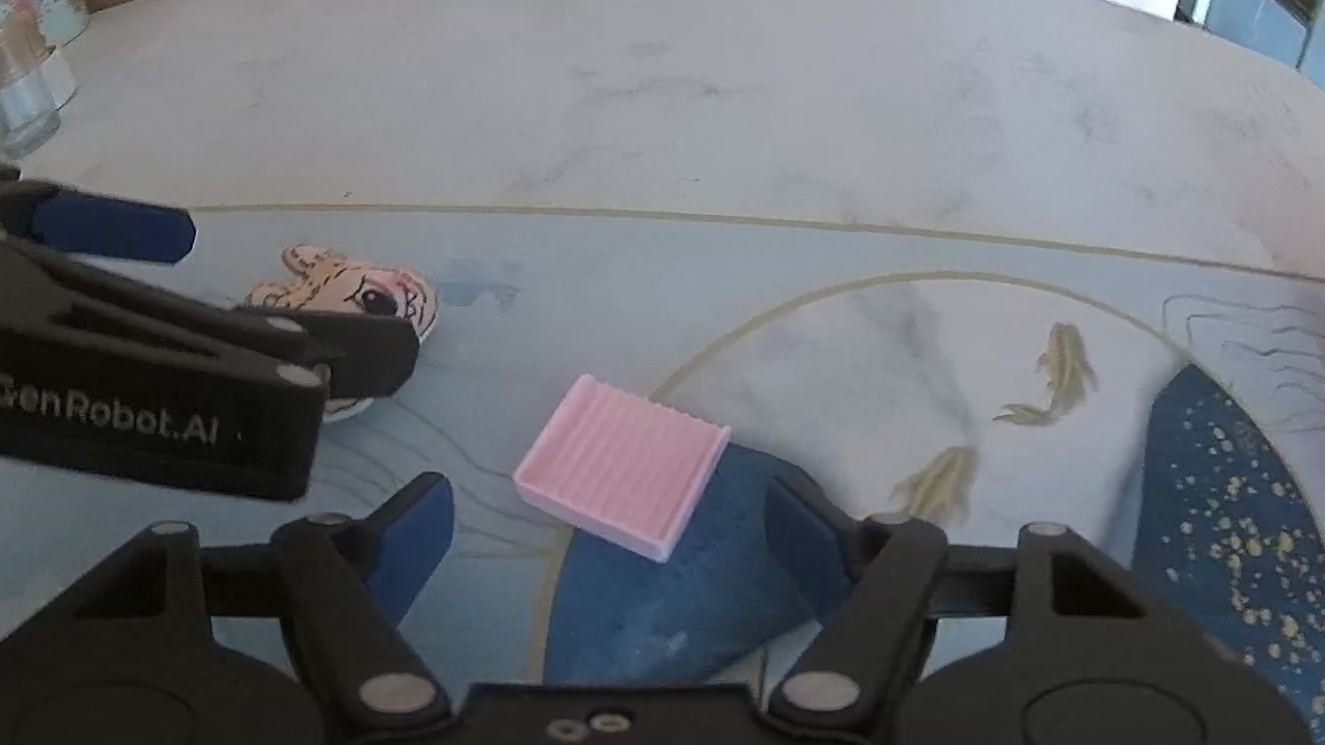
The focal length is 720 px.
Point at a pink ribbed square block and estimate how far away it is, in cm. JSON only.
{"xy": [624, 467], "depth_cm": 17.5}
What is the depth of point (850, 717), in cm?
5.2
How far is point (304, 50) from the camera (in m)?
0.377
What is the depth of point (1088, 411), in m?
0.184
